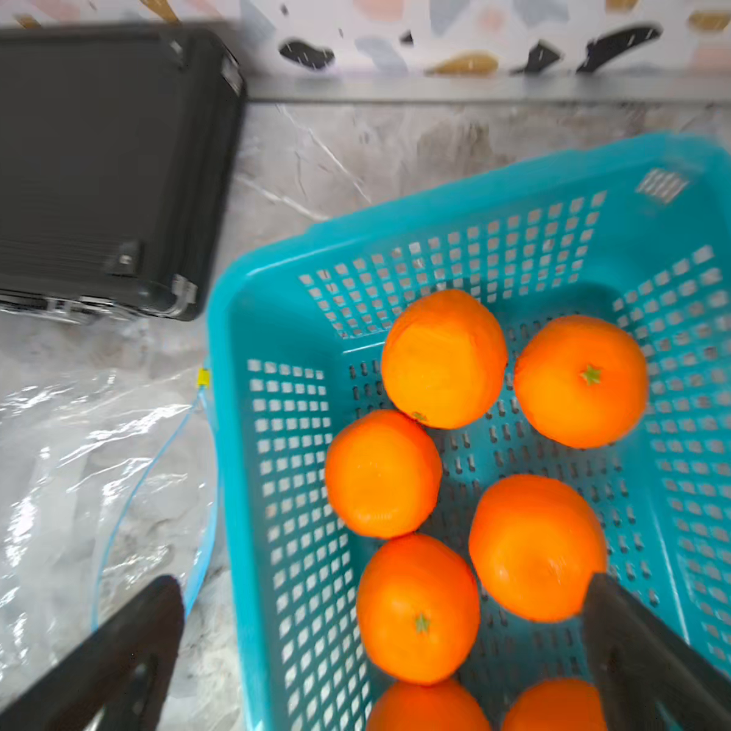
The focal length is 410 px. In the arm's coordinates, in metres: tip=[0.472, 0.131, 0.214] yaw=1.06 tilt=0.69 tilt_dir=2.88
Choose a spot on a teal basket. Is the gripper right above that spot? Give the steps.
Teal basket: at (231, 507)
Going straight down, the gripper lands at: (441, 502)
Gap right in the picture ≈ -0.095 m
Gap up in the picture ≈ 0.005 m
Picture right, in the arm's axes = (cos(yaw), sin(yaw)) = (cos(1.06), sin(1.06)) = (0.489, 0.872)
Picture up, in the arm's axes = (-sin(yaw), cos(yaw)) = (-0.872, 0.489)
Move = gap right * picture right + gap up * picture up = -0.095 * (0.489, 0.872) + 0.005 * (-0.872, 0.489) = (-0.051, -0.080) m
New position = tip + move = (0.472, 0.131) + (-0.051, -0.080) = (0.421, 0.051) m
Length of the move = sqrt((-0.051)^2 + (-0.080)^2) = 0.095 m
Lined up (within 0.02 m)? 0.095 >= 0.02, so no
